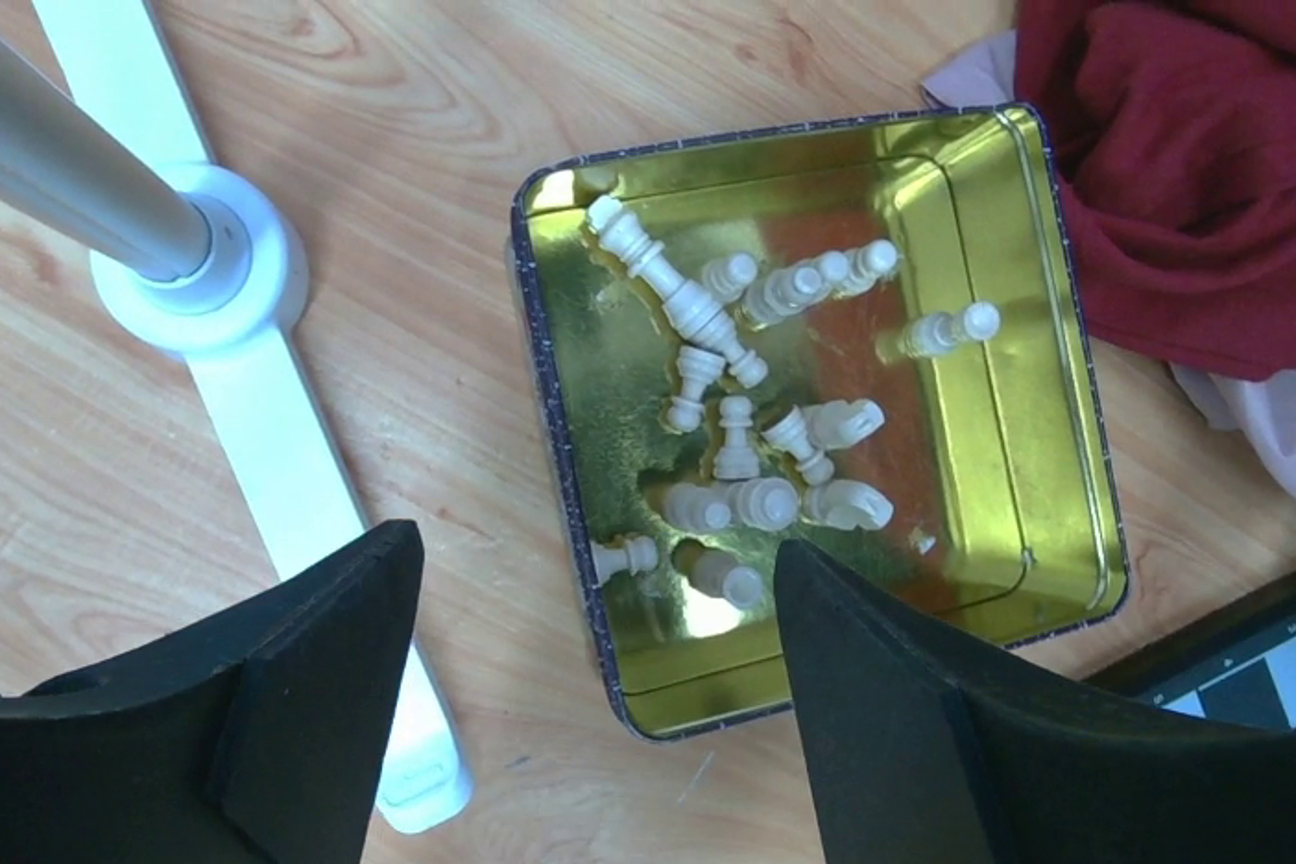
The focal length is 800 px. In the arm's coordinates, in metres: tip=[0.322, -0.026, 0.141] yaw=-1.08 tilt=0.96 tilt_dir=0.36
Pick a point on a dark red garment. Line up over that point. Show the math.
Dark red garment: at (1197, 93)
Where the gripper would land: (534, 530)
Error right in the picture ≈ 0.188 m
Error up in the picture ≈ 0.134 m
Picture right, in the arm's axes = (cos(yaw), sin(yaw)) = (cos(-1.08), sin(-1.08)) = (0.471, -0.882)
Picture up, in the arm's axes = (-sin(yaw), cos(yaw)) = (0.882, 0.471)
Move = error right * picture right + error up * picture up = 0.188 * (0.471, -0.882) + 0.134 * (0.882, 0.471) = (0.207, -0.103) m
Goal = tip + move = (0.322, -0.026) + (0.207, -0.103) = (0.529, -0.129) m
Length of the move = sqrt(0.207^2 + (-0.103)^2) = 0.231 m
Lined up already (within 0.02 m)? 0.231 >= 0.02, so no
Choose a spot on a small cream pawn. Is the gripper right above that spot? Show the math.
Small cream pawn: at (783, 434)
Where the gripper would land: (534, 530)
Error right in the picture ≈ 0.082 m
Error up in the picture ≈ 0.034 m
Picture right, in the arm's axes = (cos(yaw), sin(yaw)) = (cos(-1.08), sin(-1.08)) = (0.471, -0.882)
Picture up, in the arm's axes = (-sin(yaw), cos(yaw)) = (0.882, 0.471)
Move = error right * picture right + error up * picture up = 0.082 * (0.471, -0.882) + 0.034 * (0.882, 0.471) = (0.069, -0.056) m
Goal = tip + move = (0.322, -0.026) + (0.069, -0.056) = (0.391, -0.082) m
Length of the move = sqrt(0.069^2 + (-0.056)^2) = 0.089 m
Lined up (within 0.02 m)? 0.089 >= 0.02, so no
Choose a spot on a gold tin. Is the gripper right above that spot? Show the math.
Gold tin: at (996, 552)
Where the gripper would land: (534, 530)
Error right in the picture ≈ 0.173 m
Error up in the picture ≈ -0.006 m
Picture right, in the arm's axes = (cos(yaw), sin(yaw)) = (cos(-1.08), sin(-1.08)) = (0.471, -0.882)
Picture up, in the arm's axes = (-sin(yaw), cos(yaw)) = (0.882, 0.471)
Move = error right * picture right + error up * picture up = 0.173 * (0.471, -0.882) + (-0.006) * (0.882, 0.471) = (0.076, -0.155) m
Goal = tip + move = (0.322, -0.026) + (0.076, -0.155) = (0.398, -0.181) m
Length of the move = sqrt(0.076^2 + (-0.155)^2) = 0.173 m
Lined up (within 0.02 m)? 0.173 >= 0.02, so no
